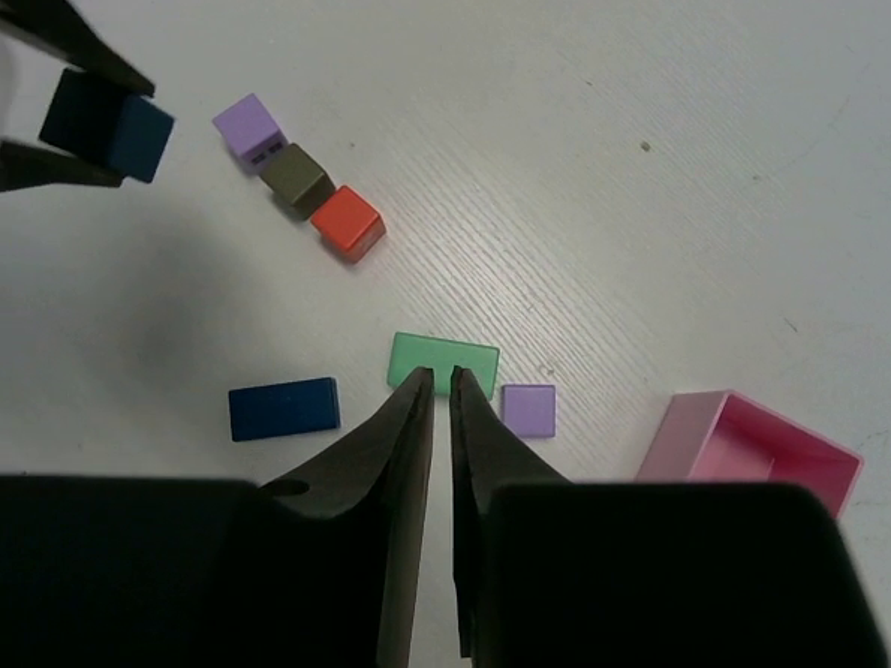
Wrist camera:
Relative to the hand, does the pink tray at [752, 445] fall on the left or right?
The answer is right.
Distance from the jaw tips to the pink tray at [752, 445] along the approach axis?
Approximately 0.080 m.
